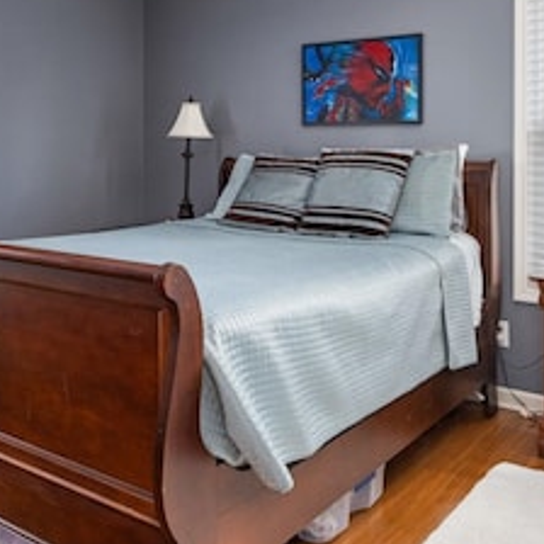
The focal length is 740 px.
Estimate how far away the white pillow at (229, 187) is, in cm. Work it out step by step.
Edge pixels: (243, 153), (219, 220)
True size: about 36.9 cm
Size in the image = sqrt((243 - 219)^2 + (220 - 153)^2) = 71 px
Depth = focal length * true size / size in the image = 740 * 36.9 / 71 = 384.6 cm
